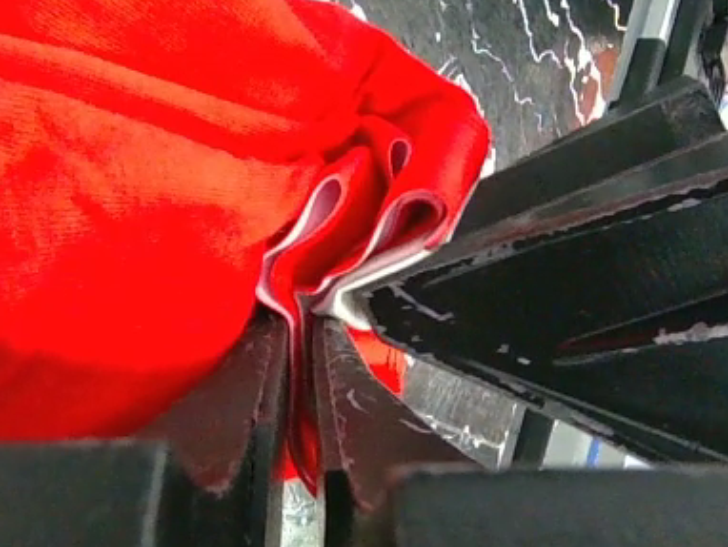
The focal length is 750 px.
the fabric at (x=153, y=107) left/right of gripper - Left
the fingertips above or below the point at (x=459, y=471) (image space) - Above
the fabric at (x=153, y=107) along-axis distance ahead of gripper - 11 mm
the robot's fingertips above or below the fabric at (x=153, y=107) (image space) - Below
